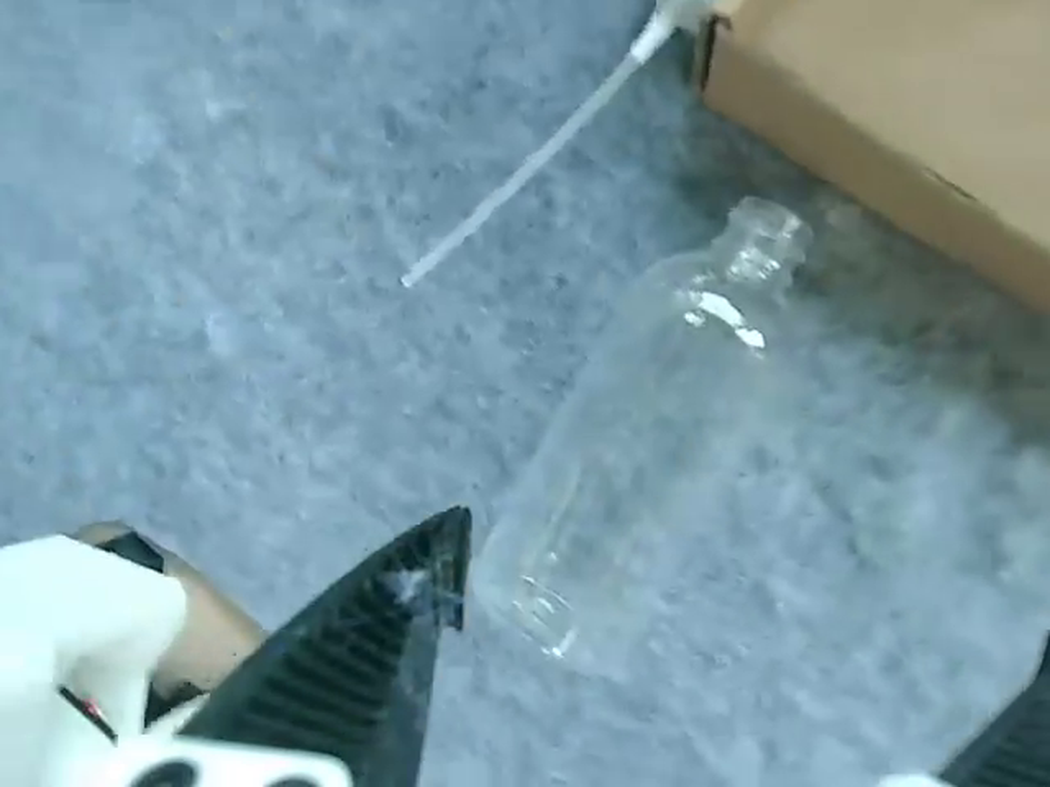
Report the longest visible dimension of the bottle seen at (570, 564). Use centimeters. 13.0 centimeters
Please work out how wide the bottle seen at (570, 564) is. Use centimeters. 4.1 centimeters
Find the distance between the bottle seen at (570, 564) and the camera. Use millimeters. 197 millimeters
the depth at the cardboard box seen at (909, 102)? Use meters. 0.181 meters
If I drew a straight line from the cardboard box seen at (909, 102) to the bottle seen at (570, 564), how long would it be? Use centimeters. 14.4 centimeters
